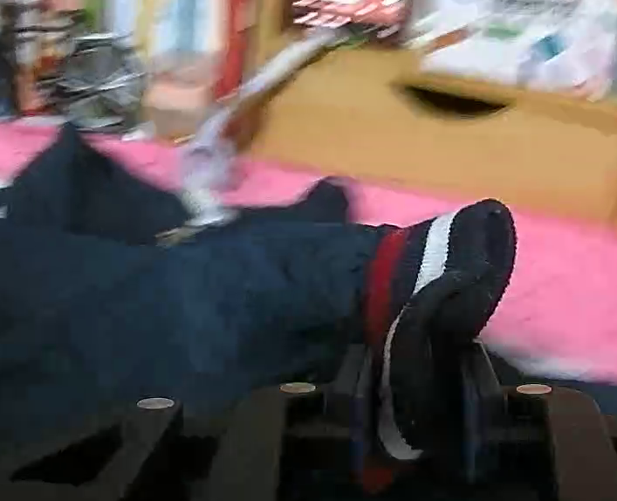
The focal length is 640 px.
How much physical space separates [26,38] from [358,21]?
26.0 cm

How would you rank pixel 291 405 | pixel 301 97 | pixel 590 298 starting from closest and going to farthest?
pixel 291 405, pixel 590 298, pixel 301 97

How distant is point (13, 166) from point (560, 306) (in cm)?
35.1

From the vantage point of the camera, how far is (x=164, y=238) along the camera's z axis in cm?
34.6

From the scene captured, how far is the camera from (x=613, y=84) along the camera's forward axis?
0.368m

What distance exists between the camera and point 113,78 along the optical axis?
463 millimetres

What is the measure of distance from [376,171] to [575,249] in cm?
13.4

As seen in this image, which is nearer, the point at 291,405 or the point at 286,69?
the point at 291,405

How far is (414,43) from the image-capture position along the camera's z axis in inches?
15.62

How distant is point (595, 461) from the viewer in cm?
7.0

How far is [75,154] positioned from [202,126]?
95mm

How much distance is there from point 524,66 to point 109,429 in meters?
0.345

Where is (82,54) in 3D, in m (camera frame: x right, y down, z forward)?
(-0.175, -0.142, 0.457)

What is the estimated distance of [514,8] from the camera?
34.6 centimetres

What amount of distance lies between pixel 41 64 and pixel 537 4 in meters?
0.362

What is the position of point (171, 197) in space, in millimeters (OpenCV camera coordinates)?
(-81, -30, 376)

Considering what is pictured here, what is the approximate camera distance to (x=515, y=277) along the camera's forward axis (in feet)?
1.132

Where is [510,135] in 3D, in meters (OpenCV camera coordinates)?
(0.124, -0.070, 0.383)

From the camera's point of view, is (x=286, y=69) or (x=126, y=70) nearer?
(x=286, y=69)

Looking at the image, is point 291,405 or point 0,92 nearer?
point 291,405

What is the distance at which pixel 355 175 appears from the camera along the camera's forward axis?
41.7 cm

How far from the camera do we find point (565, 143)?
1.237 ft

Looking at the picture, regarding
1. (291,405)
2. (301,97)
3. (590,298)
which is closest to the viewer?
(291,405)
